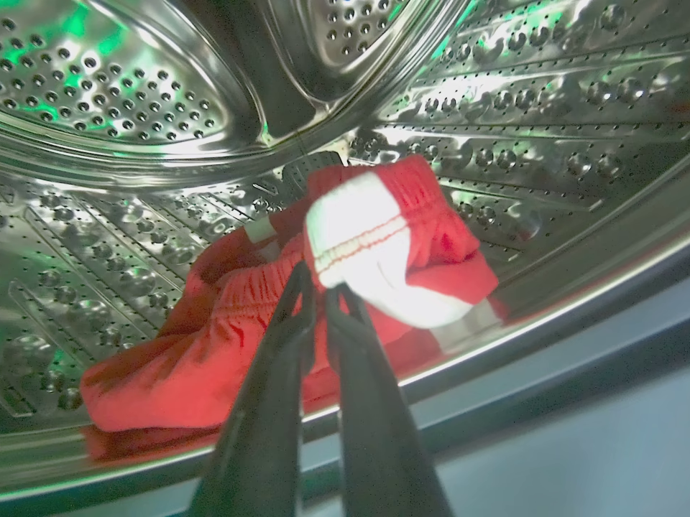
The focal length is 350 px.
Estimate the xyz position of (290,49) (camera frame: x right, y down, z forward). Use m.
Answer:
(-0.052, -0.195, 0.323)

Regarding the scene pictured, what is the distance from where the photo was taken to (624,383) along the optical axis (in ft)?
0.432

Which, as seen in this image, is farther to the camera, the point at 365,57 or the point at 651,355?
the point at 365,57

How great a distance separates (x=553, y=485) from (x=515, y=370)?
4.2 cm

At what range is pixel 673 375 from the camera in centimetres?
12.2

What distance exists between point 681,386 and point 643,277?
3.8 centimetres

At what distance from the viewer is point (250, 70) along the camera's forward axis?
32.3cm

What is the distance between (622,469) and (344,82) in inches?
14.22

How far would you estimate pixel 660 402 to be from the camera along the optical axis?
0.122 m

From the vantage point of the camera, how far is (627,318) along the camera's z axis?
0.136 m

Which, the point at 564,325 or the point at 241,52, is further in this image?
the point at 241,52

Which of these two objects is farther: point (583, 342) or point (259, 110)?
point (259, 110)

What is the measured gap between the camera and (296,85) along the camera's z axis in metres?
0.351

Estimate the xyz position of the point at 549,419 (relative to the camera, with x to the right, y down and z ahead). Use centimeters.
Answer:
(7.9, 6.3, 14.2)

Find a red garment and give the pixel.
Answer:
(193, 367)

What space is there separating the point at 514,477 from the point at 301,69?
0.352 metres

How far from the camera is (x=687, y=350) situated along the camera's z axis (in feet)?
0.399

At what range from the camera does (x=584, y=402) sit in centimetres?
13.7
